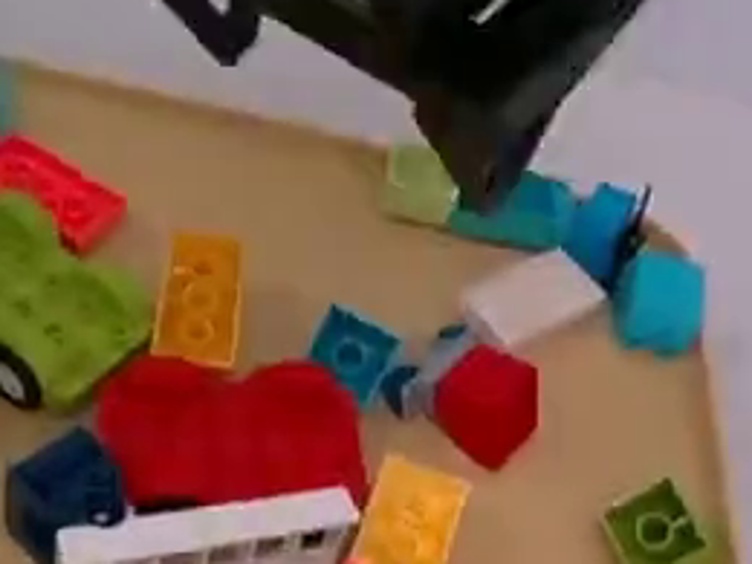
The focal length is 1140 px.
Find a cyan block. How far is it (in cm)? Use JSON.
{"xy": [663, 287], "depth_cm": 50.0}
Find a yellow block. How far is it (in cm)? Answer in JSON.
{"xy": [406, 539], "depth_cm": 39.3}
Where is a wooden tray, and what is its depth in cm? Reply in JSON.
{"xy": [284, 186], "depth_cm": 52.9}
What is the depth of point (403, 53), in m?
0.23
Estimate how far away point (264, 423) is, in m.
0.41
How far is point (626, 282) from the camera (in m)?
0.51
